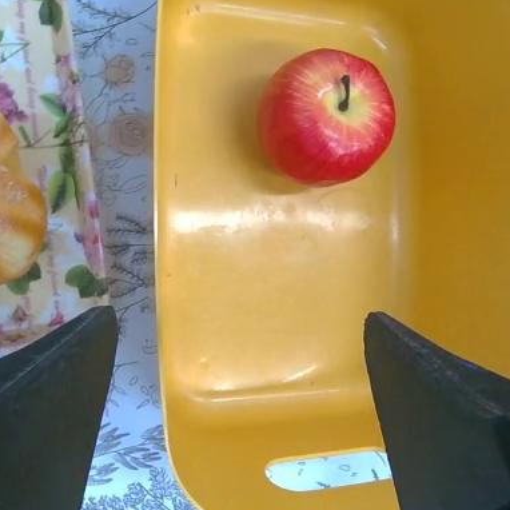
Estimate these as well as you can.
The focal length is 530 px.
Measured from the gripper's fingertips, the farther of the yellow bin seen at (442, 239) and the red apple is the yellow bin.
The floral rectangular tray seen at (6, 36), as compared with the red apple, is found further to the left in the image.
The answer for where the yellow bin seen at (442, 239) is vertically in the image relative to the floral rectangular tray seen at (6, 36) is down.
